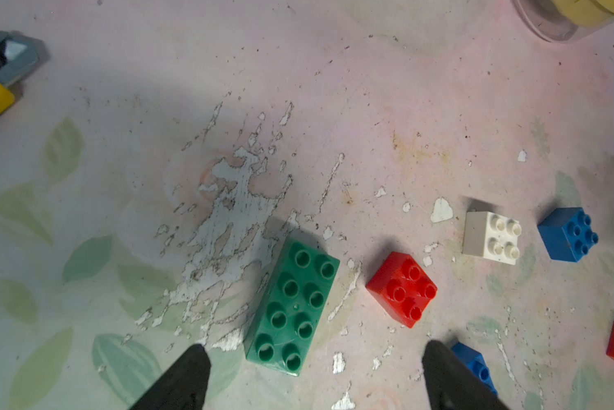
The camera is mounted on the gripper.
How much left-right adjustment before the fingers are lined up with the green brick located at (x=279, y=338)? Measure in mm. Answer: 20 millimeters to the left.
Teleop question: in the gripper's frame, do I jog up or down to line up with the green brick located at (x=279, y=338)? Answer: Down.
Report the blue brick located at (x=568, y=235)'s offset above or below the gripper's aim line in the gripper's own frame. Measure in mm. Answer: 43 millimeters down.
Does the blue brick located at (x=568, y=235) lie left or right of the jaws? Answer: Right.
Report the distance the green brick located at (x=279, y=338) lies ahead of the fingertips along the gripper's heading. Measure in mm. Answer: Roughly 36 millimeters.
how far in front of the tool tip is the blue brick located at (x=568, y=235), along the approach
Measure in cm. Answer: Roughly 12.0 centimeters.
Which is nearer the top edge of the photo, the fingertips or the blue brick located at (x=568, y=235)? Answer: The blue brick located at (x=568, y=235).
